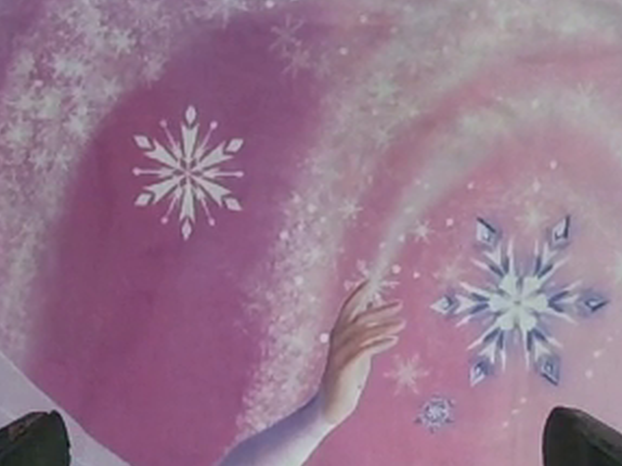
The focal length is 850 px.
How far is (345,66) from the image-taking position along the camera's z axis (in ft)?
0.984

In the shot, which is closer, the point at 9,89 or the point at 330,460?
the point at 9,89

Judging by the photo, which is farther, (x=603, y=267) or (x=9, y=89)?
(x=603, y=267)

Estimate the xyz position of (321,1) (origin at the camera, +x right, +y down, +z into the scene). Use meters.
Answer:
(0.004, -0.079, 0.301)

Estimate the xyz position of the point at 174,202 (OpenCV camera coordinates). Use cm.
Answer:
(-4.8, -1.0, 30.2)

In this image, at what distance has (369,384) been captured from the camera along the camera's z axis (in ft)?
1.029

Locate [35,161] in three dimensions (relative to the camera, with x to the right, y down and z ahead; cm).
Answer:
(-9.5, -2.4, 29.4)

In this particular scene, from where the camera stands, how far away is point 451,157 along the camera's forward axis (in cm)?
30.6

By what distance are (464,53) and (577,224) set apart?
75 mm

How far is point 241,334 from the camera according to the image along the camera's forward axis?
30.4 cm

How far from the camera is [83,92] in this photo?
29.3 centimetres

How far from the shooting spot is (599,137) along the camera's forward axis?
0.313 metres

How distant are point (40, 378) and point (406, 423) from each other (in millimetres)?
137

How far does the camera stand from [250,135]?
298mm

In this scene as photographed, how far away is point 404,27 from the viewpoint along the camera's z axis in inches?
11.88

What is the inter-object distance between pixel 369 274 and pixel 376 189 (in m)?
0.030

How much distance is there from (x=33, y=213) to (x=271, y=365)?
0.099m

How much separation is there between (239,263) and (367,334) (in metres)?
0.054

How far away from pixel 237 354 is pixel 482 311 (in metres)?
0.092

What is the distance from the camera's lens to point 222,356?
305mm
